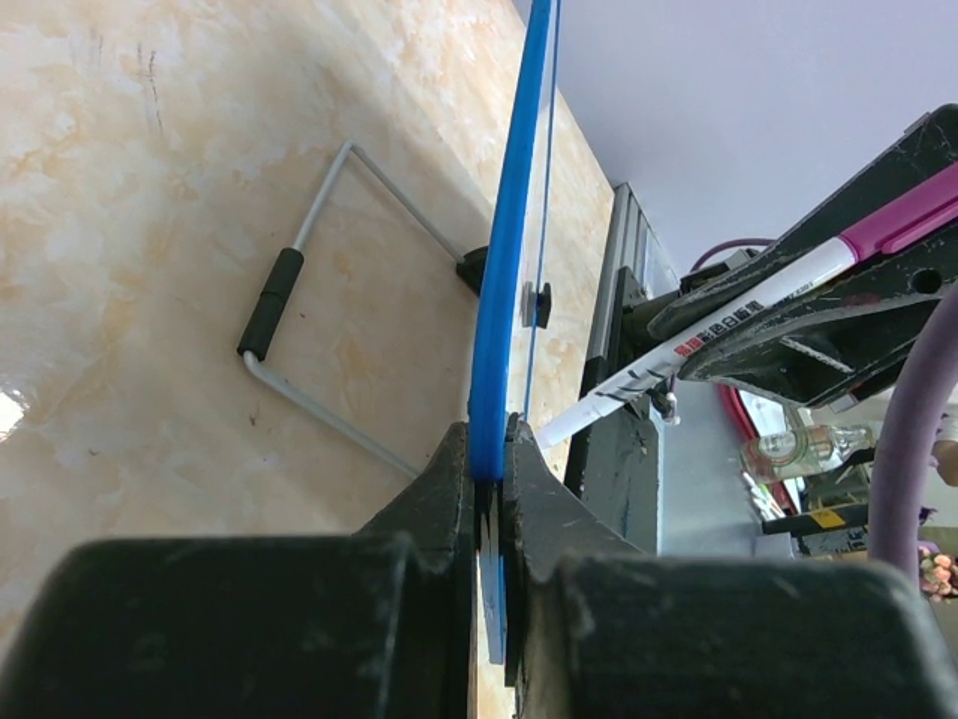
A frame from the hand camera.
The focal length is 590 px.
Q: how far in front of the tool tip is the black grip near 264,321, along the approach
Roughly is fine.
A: 7 cm.
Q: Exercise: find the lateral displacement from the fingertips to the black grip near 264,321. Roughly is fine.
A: 9 cm to the left.
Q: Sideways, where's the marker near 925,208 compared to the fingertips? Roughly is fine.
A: 13 cm to the right.
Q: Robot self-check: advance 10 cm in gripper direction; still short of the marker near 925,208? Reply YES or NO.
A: NO.
